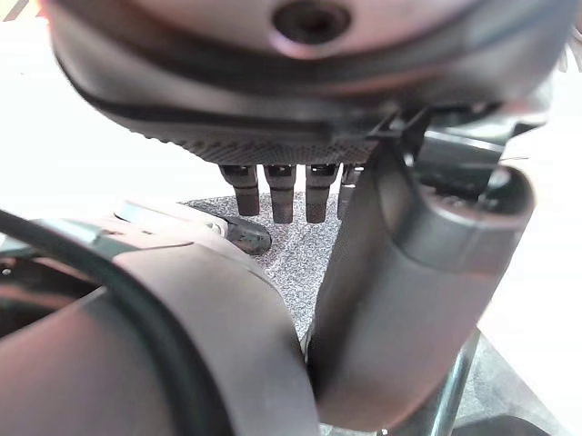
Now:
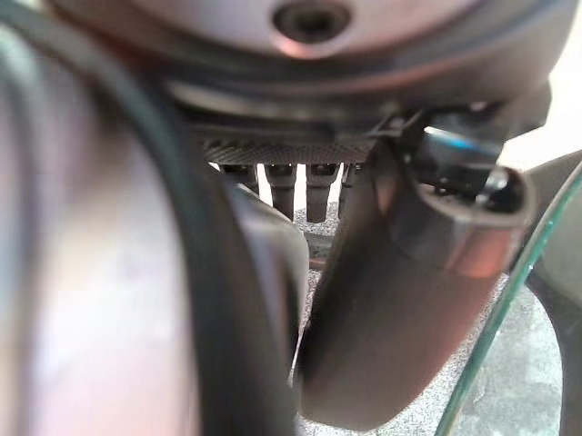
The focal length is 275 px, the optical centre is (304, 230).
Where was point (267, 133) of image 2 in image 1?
on the gripper
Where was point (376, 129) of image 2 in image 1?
on the gripper
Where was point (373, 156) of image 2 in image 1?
on the gripper
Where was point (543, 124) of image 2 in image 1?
on the gripper
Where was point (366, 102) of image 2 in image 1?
on the gripper
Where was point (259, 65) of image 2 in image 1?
on the gripper
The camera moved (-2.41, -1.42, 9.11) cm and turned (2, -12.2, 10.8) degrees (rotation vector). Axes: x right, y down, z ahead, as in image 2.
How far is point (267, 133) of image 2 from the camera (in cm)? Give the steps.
Match in image 1: it moves with the camera, so can't triangulate
Depth by eye ≈ 6.3 cm
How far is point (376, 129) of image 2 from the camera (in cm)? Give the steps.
Match in image 1: it moves with the camera, so can't triangulate
Depth by eye ≈ 6.1 cm
